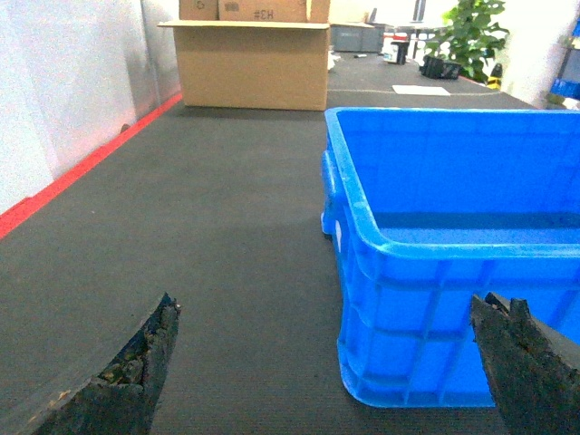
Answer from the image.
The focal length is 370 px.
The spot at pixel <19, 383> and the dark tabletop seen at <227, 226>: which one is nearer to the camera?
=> the spot at pixel <19, 383>
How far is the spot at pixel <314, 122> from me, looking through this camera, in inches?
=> 42.9 in
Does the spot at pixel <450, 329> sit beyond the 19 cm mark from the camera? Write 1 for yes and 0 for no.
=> 1
